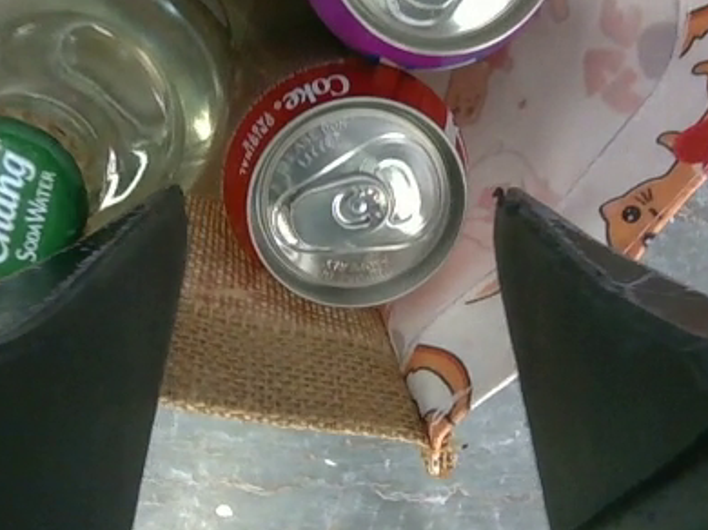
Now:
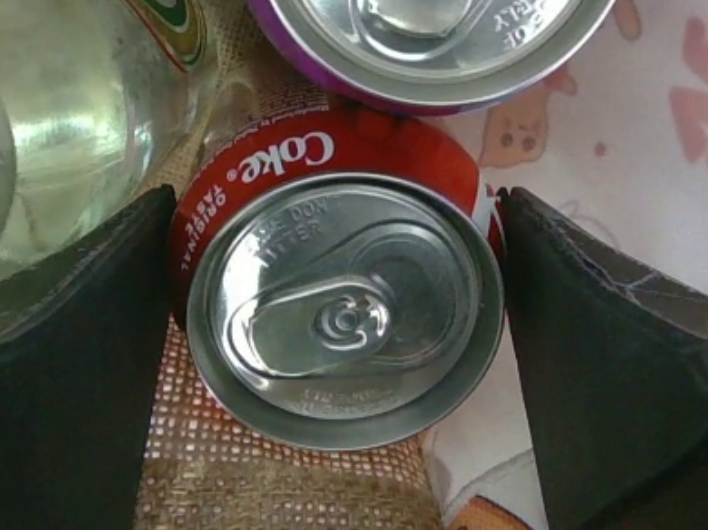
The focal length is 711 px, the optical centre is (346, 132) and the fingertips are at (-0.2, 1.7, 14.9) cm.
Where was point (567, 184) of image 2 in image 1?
[495, 131]
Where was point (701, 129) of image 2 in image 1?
[603, 75]
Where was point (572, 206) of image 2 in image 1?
[498, 144]
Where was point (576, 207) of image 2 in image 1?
[501, 145]
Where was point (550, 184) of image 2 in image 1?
[484, 134]
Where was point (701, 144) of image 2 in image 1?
[600, 85]
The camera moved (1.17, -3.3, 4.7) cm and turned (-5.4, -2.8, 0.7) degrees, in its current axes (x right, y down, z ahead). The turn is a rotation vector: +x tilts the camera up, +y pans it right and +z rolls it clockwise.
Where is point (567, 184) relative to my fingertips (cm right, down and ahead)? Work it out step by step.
In image 1: (495, 131)
Lens distortion: small
With the camera's turn undone = (495, 131) rotated by (5.4, 2.8, -0.7) degrees = (532, 61)
Shift in y = 61 - 184 = -123 px
Pixels from centre = 61 - 132 = -71 px
Depth = (focal length * move down - pixels from centre * move ahead) / shift = (711 * (-3.3) - (-71) * 4.7) / (-123) = (-2346.3 - (-333.7)) / (-123) = -2012.6 / (-123) = 16.4 cm
Right of the camera = (x - centre x) * depth / focal length = (567 - 346) * 16.4 / 711 = 5.1 cm
Down from the camera = (y - centre y) * depth / focal length = (184 - 132) * 16.4 / 711 = 1.2 cm
From the fingertips = (right, down, depth) - fingertips = (5.1, 1.2, 16.4) - (-0.2, 1.7, 14.9) = (5.3, -0.5, 1.5) cm
Between the fingers? no
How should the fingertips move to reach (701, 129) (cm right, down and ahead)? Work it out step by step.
In image 1: (603, 75)
Lens distortion: small
With the camera's turn undone = (603, 75) rotated by (5.4, 2.8, -0.7) degrees = (645, 2)
Shift in y = 2 - 129 = -127 px
Pixels from centre = 2 - 132 = -130 px
Depth = (focal length * move down - pixels from centre * move ahead) / shift = (711 * (-3.3) - (-130) * 4.7) / (-127) = (-2346.3 - (-611)) / (-127) = -1735.3 / (-127) = 13.7 cm
Right of the camera = (x - centre x) * depth / focal length = (701 - 346) * 13.7 / 711 = 6.8 cm
Down from the camera = (y - centre y) * depth / focal length = (129 - 132) * 13.7 / 711 = -0.1 cm
From the fingertips = (right, down, depth) - fingertips = (6.8, -0.1, 13.7) - (-0.2, 1.7, 14.9) = (7.0, -1.8, -1.2) cm
Between the fingers? no
